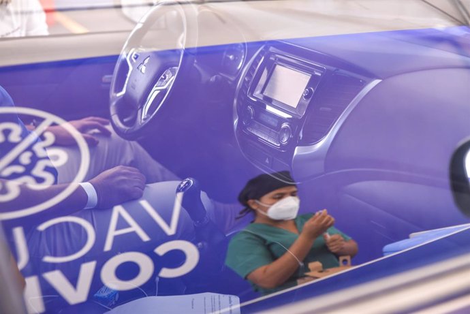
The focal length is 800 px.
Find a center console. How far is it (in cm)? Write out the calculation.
Location: (293, 105)
Edges: (252, 163), (330, 56)
Size in the image = sqrt((330 - 252)^2 + (163 - 56)^2) = 132 px
True size: about 38.0 cm
Distance = focal length * true size / size in the image = 800 * 38.0 / 132 = 230.3 cm
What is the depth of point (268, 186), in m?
2.137
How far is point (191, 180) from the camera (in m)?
2.042
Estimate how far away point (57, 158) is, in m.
1.901
